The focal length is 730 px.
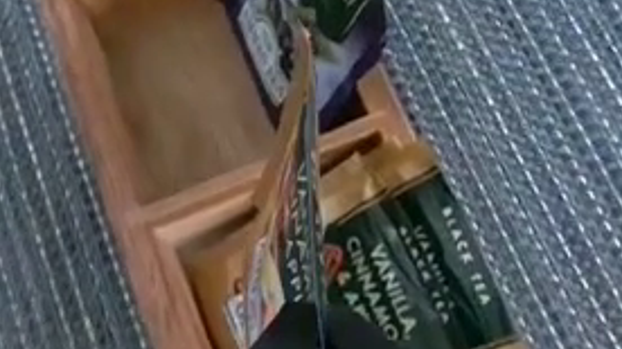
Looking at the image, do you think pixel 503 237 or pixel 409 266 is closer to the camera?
pixel 409 266

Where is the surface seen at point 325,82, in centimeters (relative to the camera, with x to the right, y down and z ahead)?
(0.3, -2.4, 19.2)

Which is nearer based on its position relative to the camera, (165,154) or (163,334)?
(163,334)

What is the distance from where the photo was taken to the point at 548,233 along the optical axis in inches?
8.79

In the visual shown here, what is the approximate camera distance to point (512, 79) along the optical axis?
0.778 feet

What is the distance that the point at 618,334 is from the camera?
21.4cm

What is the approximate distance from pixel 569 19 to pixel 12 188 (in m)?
0.19

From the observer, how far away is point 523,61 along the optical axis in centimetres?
23.9

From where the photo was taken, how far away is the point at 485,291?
164 millimetres

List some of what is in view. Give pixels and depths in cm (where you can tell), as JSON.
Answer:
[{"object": "wooden tray", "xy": [113, 93], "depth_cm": 20.7}, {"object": "tea sachet", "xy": [285, 228]}]

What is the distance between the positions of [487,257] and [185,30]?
0.385 ft

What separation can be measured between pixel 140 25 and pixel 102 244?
0.07 m

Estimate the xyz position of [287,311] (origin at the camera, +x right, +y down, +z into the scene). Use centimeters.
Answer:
(-0.3, 1.9, 10.0)

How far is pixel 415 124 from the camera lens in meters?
0.23

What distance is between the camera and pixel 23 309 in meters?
0.23

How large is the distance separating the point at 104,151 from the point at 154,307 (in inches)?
1.70

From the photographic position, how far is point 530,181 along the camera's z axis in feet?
0.75
